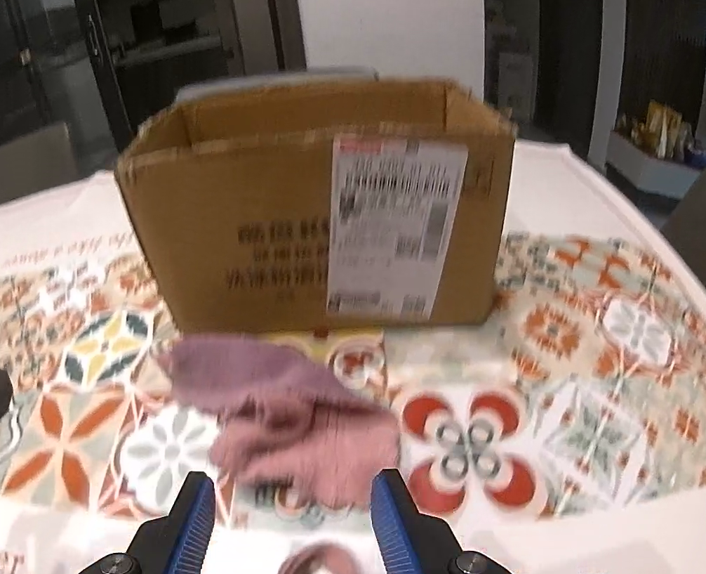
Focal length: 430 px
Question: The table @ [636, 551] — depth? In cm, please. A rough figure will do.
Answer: 17 cm, roughly.

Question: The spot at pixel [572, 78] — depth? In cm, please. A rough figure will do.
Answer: 251 cm, roughly.

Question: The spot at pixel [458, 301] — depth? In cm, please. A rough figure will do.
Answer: 29 cm, roughly.

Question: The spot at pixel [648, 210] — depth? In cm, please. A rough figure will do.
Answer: 198 cm, roughly.

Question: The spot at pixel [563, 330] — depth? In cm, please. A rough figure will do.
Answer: 31 cm, roughly.

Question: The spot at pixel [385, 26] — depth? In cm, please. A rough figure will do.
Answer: 121 cm, roughly.

